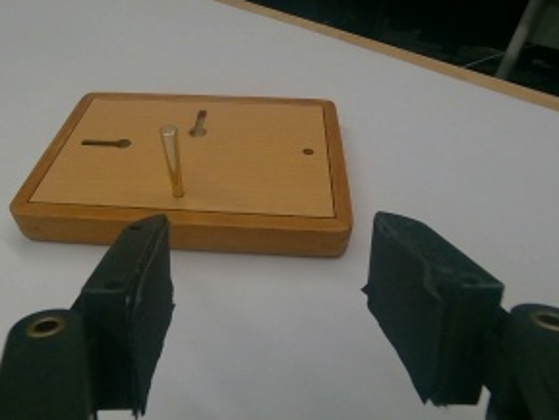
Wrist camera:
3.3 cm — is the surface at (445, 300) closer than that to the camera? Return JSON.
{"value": false}
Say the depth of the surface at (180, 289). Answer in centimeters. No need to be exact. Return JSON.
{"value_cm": 20}
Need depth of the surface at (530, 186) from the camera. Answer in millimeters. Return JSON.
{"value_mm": 274}
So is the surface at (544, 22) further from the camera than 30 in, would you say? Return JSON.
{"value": true}
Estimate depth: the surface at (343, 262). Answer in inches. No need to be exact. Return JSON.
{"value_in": 9}
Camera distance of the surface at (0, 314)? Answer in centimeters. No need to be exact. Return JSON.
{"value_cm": 18}
